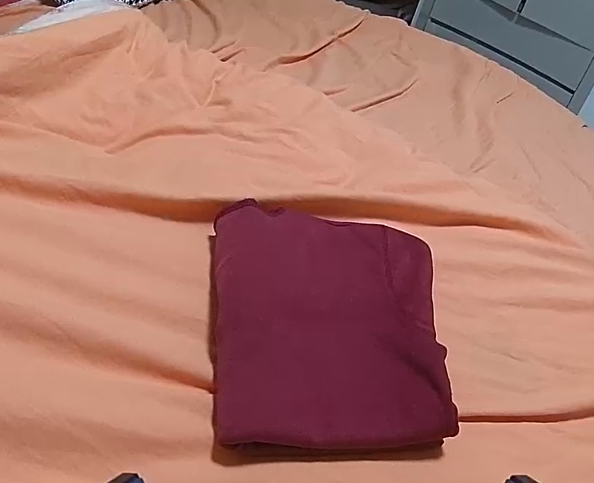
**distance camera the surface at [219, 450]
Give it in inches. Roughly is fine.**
16

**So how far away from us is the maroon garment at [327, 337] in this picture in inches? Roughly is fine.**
19

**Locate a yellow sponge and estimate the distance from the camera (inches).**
no yellow sponge in this image

